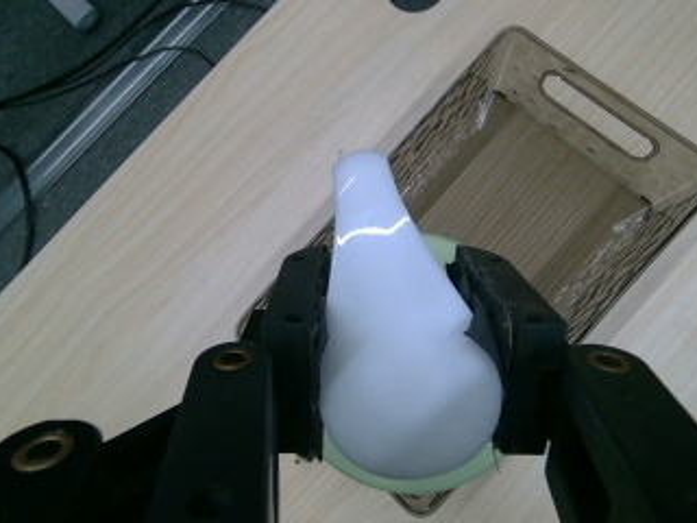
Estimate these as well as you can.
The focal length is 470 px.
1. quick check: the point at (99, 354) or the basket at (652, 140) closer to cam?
The basket at (652, 140)
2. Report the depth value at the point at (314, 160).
Around 38.0 centimeters
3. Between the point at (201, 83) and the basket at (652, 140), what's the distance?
Around 34.2 centimeters
